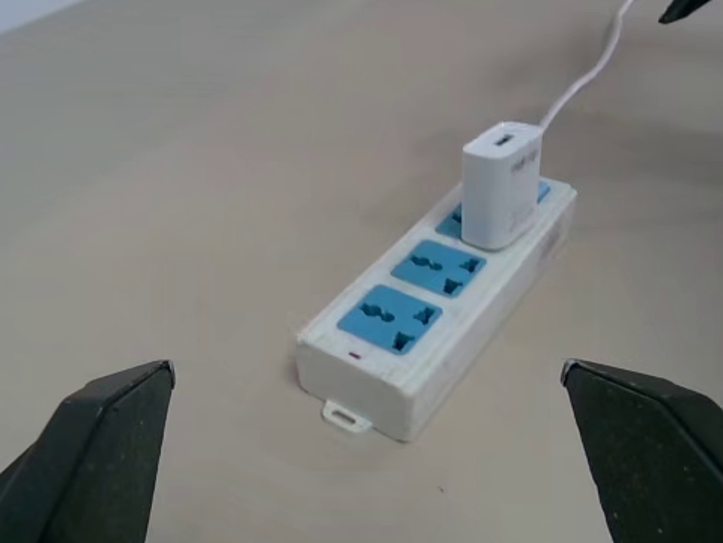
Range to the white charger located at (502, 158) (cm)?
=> 25.5 centimeters.
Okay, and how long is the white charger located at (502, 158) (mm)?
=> 60 millimeters.
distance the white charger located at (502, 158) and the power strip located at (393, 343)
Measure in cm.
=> 9.4 centimeters.
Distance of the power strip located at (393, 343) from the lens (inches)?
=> 9.6 inches.
